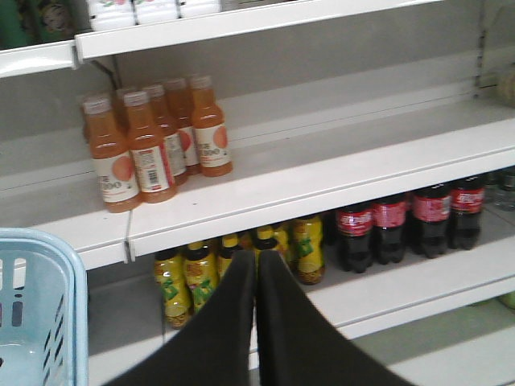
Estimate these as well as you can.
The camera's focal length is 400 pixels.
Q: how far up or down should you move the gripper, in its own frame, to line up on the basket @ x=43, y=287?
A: 125 mm down.
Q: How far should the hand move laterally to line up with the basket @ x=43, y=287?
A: 169 mm left.
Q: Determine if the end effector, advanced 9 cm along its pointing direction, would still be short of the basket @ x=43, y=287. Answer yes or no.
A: Yes.
